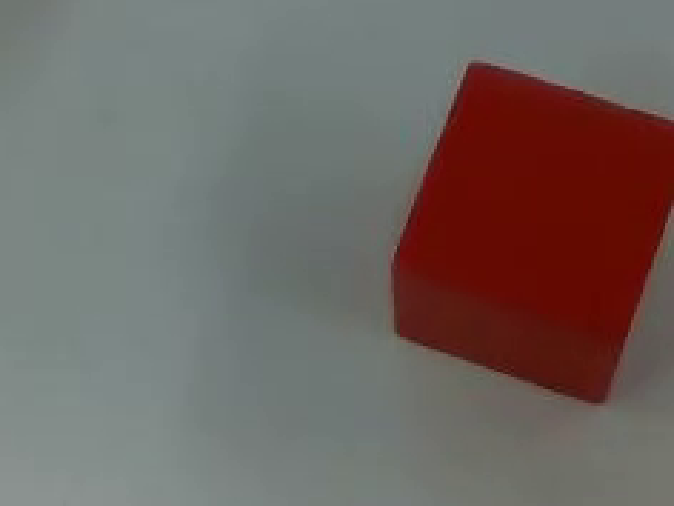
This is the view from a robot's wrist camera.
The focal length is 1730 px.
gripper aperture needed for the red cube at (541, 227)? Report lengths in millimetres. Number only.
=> 49
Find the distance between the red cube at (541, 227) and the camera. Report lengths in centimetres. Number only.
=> 34.1
